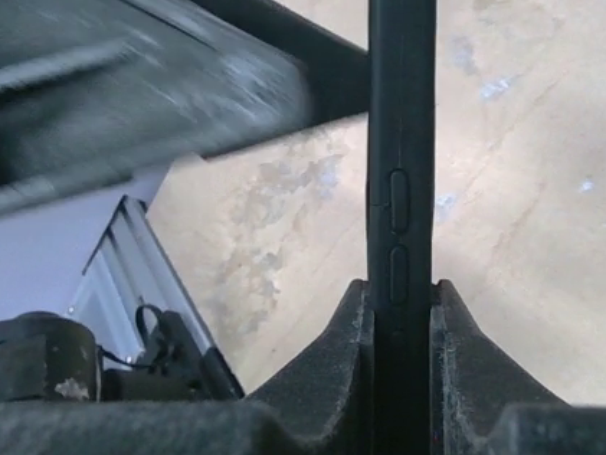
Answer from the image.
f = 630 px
> How far away from the viewer does the table @ (595, 17) sit, in centimetres? Number only.
28.8
> What depth does the camera see the spot at (416, 84) at, in centimetres? Number only.
11.4
> What's the distance to the spot at (326, 156) from the camera position, in centimetres? Number only.
43.3
> Would you say the spot at (22, 172) sits under 10 cm away from the camera?
No.
> Looking at this photo, what's the depth of the spot at (357, 324), in centimetres? Number only.
11.2
> What's the distance from my viewpoint to the spot at (249, 189), in centimetres? Number only.
50.0
> how far is the table @ (595, 17) from the spot at (173, 118) in real life
[centimetres] Number only.
24.7
